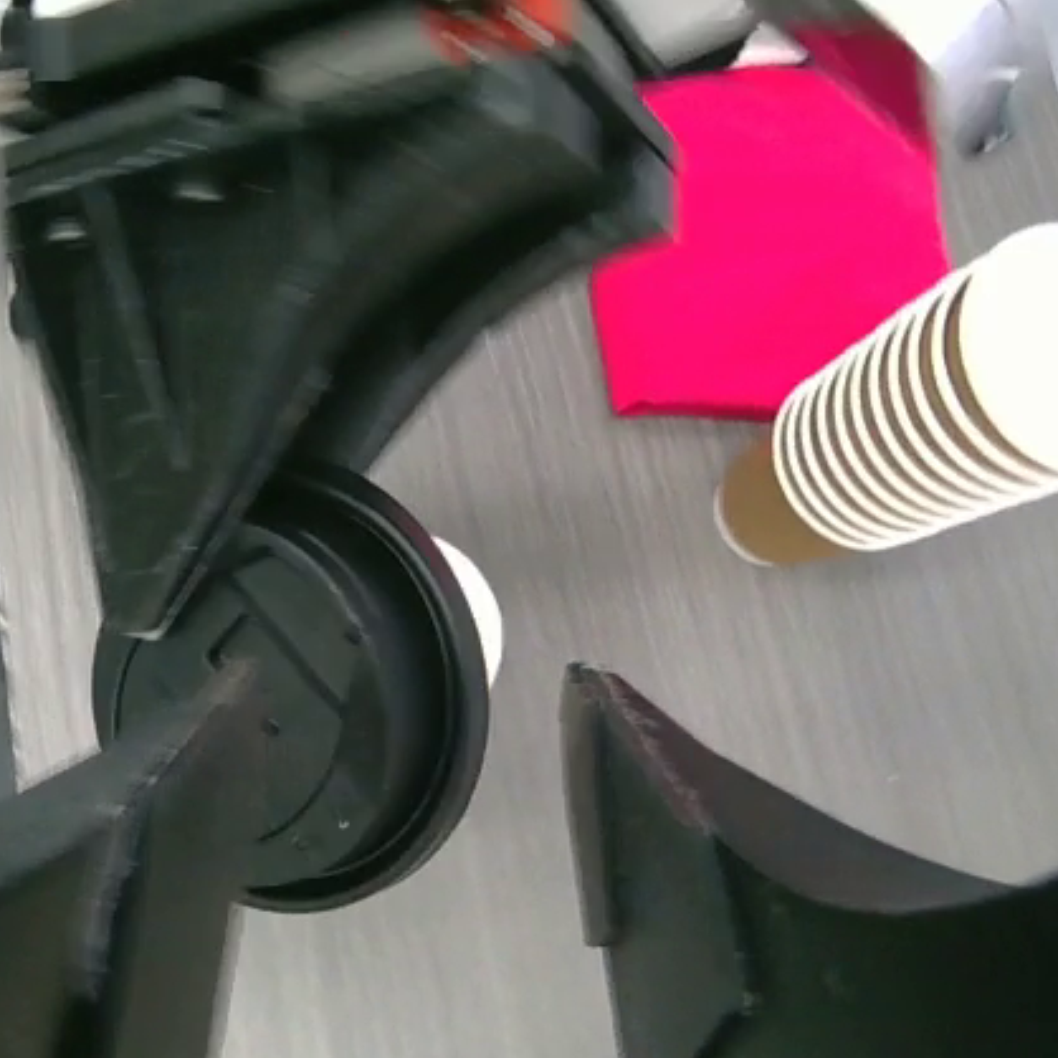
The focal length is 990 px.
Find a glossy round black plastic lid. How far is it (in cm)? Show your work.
Location: (337, 596)
Edges: (210, 578), (447, 834)
Size in pixels = √((447 − 210)² + (834 − 578)²) = 349 px
Actual size ≈ 6.7 cm
Depth = focal length × actual size ÷ size in pixels = 990 × 6.7 ÷ 349 = 19.0 cm
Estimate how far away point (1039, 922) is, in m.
0.043
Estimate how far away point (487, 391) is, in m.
0.535
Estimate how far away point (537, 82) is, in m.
0.135
